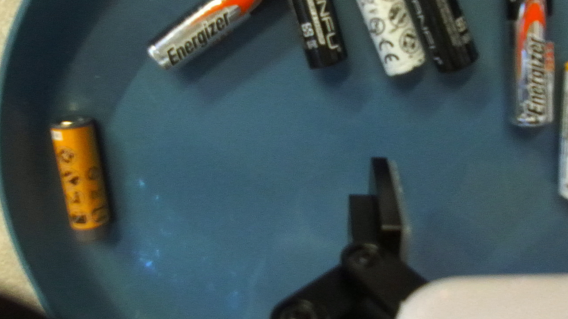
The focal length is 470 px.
Quick question, how long is the short orange battery at x=82, y=175, in m? Roughly is fine.
=> about 0.04 metres
Which object, the silver-and-black battery at x=532, y=60 or the short orange battery at x=82, y=175, has more distance to the camera?
=> the short orange battery
Compute the depth of the silver-and-black twin at x=204, y=20 in camera coordinates. Use m. Roughly is fine.
=> about 0.15 metres
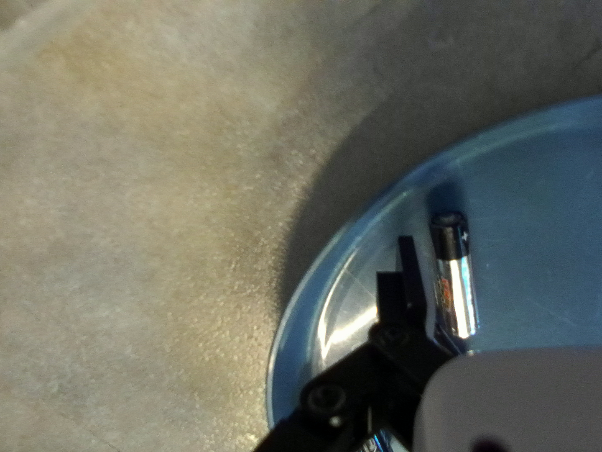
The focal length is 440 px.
Compute the depth of the black-and-silver battery at x=456, y=280 in camera coordinates. Use m. Roughly is fine.
=> about 0.17 metres
